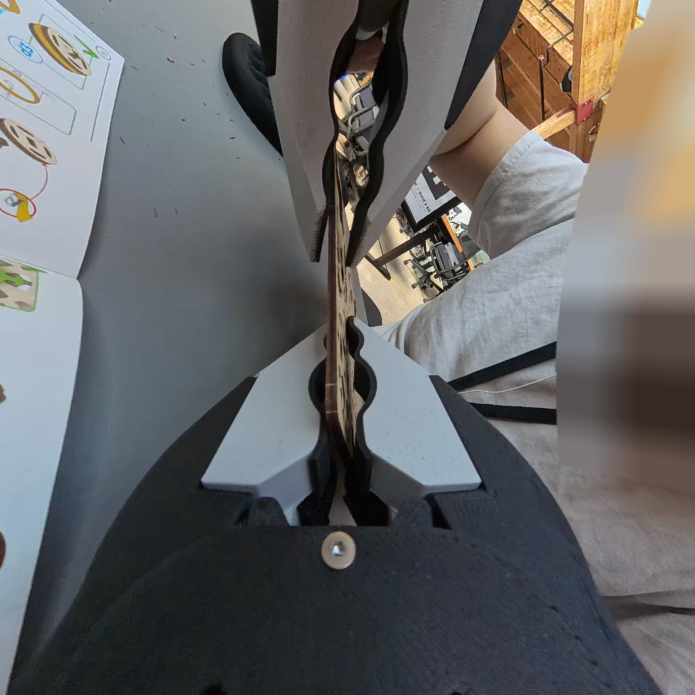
Roughly how far is the grey table @ (x=195, y=263) from the point at (x=225, y=400) in the actual scene in meters? Roughly is fine.
Answer:
0.10
Roughly how far is the point at (x=399, y=127) from the point at (x=54, y=189) in the actual scene in meters? Roughly is fine.
Answer:
0.13
Roughly how far is the point at (x=392, y=292) from the point at (x=276, y=408) in the actual scene in meters? Roughly is fine.
Answer:
3.03
Roughly how far is the point at (x=5, y=488) from the point at (x=413, y=135) in the actual scene in meters? Roughly is fine.
Answer:
0.16
Which lies at a shorter distance from the camera: the point at (x=413, y=135) or the grey table @ (x=195, y=263)?
Answer:
point at (x=413, y=135)
